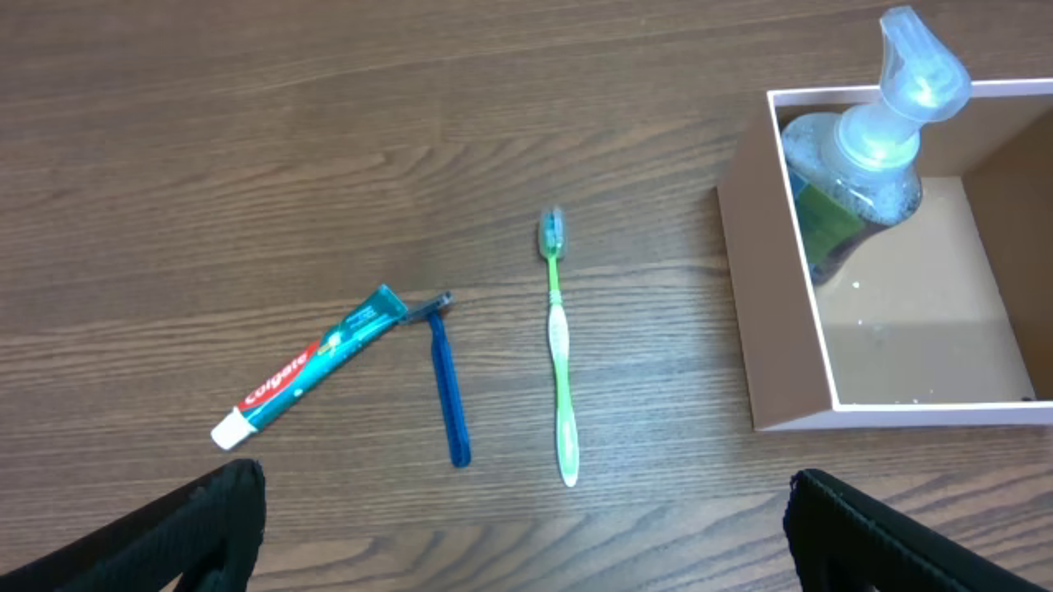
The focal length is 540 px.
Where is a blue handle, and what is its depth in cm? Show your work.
Pixel: (440, 346)
Endpoints: (435, 313), (463, 465)
Apparent size = √((463 − 435)² + (465 − 313)²) = 155 px
Actual size ≈ 10.4 cm
Distance = focal length × actual size / apparent size = 540 × 10.4 / 155 = 36.2 cm
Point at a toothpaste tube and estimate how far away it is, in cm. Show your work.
Pixel: (379, 313)
Endpoints: (217, 444), (397, 297)
Apparent size = √((397 − 217)² + (444 − 297)²) = 232 px
Actual size ≈ 14.8 cm
Distance = focal length × actual size / apparent size = 540 × 14.8 / 232 = 34.4 cm
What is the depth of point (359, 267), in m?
0.394
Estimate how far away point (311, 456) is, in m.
0.349
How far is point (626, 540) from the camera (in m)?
0.325
